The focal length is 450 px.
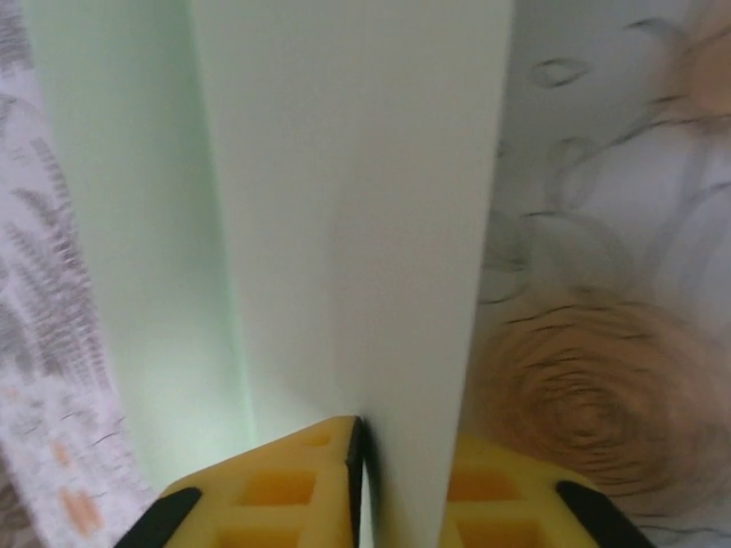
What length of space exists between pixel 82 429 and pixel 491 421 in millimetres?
241

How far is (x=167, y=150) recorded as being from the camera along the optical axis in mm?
125

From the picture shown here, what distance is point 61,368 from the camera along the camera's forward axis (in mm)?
230

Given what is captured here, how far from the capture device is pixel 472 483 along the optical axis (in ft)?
0.230

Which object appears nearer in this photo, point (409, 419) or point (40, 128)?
point (409, 419)

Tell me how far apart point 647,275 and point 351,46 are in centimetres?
6.2

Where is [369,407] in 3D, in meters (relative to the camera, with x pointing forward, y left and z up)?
(0.093, 0.000, -0.028)

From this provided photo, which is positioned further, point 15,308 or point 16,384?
point 16,384

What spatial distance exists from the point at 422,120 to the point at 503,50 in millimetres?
16

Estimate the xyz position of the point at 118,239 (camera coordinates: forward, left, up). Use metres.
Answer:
(0.141, 0.080, 0.011)

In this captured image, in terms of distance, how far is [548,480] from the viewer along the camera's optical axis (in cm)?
6.4

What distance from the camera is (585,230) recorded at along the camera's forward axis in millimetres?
67

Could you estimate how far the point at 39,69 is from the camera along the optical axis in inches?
5.97

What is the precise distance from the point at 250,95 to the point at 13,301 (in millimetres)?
233

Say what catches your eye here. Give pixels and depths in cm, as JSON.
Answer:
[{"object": "folded paper", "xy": [343, 206], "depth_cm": 9.0}]

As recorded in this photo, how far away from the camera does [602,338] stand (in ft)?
0.229

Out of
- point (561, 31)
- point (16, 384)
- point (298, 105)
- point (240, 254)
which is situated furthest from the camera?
point (16, 384)

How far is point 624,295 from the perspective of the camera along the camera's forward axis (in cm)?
6.6
